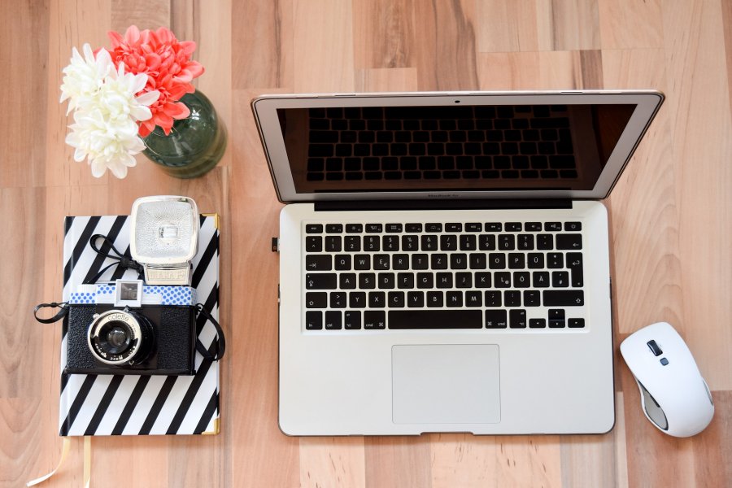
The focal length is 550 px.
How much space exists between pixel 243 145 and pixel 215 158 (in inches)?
1.9

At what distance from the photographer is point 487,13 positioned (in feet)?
2.86

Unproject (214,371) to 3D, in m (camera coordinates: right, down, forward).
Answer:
(-0.22, 0.19, 0.82)

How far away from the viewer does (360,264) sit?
0.78 metres

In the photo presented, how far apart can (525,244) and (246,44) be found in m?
0.53

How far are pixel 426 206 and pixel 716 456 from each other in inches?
22.4

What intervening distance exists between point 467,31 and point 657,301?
507 millimetres

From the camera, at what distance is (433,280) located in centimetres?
78

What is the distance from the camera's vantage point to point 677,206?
844 millimetres

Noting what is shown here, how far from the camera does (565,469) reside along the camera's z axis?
0.81m

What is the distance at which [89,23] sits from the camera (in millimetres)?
870

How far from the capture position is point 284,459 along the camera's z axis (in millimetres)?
819

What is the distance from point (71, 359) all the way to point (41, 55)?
48 cm

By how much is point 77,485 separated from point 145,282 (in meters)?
0.33

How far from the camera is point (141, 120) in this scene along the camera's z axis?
2.13 feet

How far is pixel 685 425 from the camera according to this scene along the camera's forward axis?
76 cm

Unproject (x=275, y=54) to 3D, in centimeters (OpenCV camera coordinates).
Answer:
(-14, -30, 87)

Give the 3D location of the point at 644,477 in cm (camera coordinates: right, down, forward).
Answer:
(41, 34, 81)
